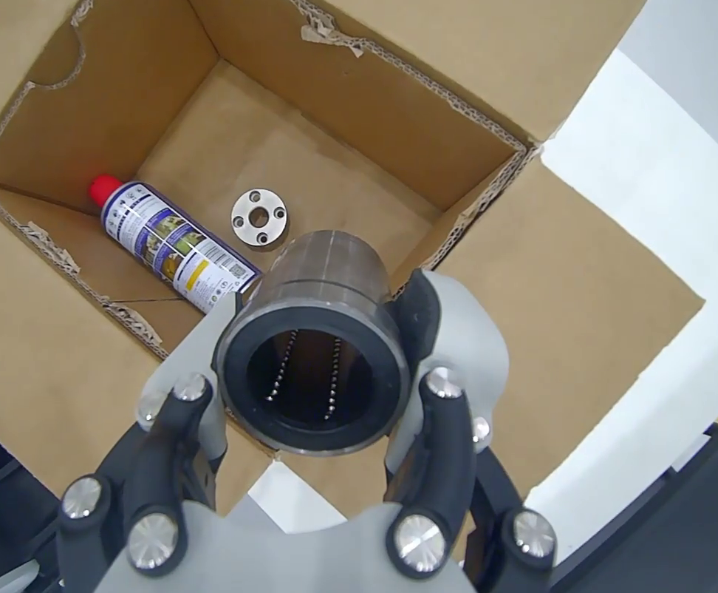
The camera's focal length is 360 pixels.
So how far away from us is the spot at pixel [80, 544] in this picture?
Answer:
6 cm or so.
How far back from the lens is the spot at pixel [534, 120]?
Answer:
21 cm or so.
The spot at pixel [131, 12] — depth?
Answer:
25 cm or so.
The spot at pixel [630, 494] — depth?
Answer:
38 cm, roughly.
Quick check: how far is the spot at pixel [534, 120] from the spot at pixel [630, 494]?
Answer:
That's roughly 39 cm.
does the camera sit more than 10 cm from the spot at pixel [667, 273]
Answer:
Yes
